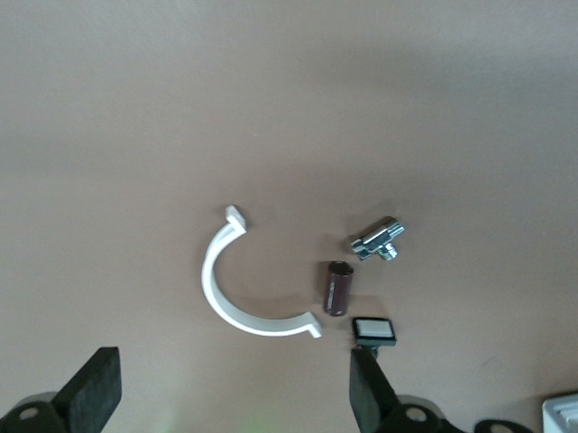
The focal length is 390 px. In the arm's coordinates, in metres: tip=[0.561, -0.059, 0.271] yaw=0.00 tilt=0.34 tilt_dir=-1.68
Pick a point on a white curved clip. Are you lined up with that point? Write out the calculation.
White curved clip: at (263, 327)
Where the gripper would land: (257, 174)
Error right in the picture ≈ 0.003 m
Error up in the picture ≈ -0.198 m
Picture right, in the arm's axes = (cos(yaw), sin(yaw)) = (cos(0.00), sin(0.00)) = (1.000, 0.000)
Picture up, in the arm's axes = (-sin(yaw), cos(yaw)) = (0.000, 1.000)
Move = error right * picture right + error up * picture up = 0.003 * (1.000, 0.000) + (-0.198) * (0.000, 1.000) = (0.003, -0.198) m
Target = tip + move = (0.561, -0.059) + (0.003, -0.198) = (0.564, -0.257) m
Distance to move = sqrt(0.003^2 + (-0.198)^2) = 0.198 m
Lined up (within 0.02 m)? 0.198 >= 0.02, so no
